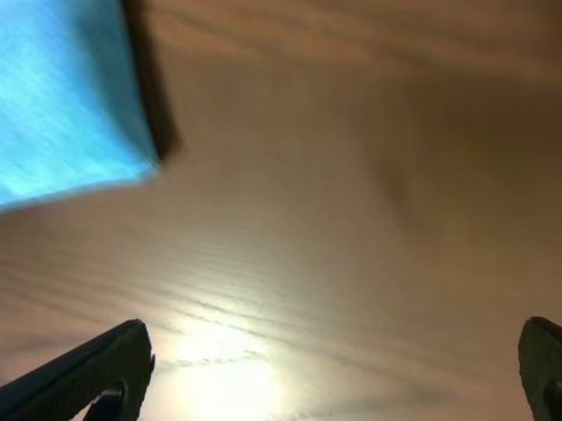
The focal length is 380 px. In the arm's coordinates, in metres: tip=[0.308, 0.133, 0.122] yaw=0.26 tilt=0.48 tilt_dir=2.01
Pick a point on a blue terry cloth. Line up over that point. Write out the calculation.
Blue terry cloth: pixel (55, 140)
Where the gripper would land: (350, 277)
Error right in the picture ≈ -0.162 m
Error up in the picture ≈ 0.076 m
Picture right, in the arm's axes = (cos(yaw), sin(yaw)) = (cos(0.26), sin(0.26)) = (0.966, 0.257)
Picture up, in the arm's axes = (-sin(yaw), cos(yaw)) = (-0.257, 0.966)
Move = error right × picture right + error up × picture up = -0.162 × (0.966, 0.257) + 0.076 × (-0.257, 0.966) = (-0.176, 0.032) m
Goal = tip + move = (0.308, 0.133) + (-0.176, 0.032) = (0.132, 0.165) m
Length of the move = √((-0.176)² + 0.032²) = 0.179 m
Lined up already (within 0.02 m)? 0.179 ≥ 0.02, so no
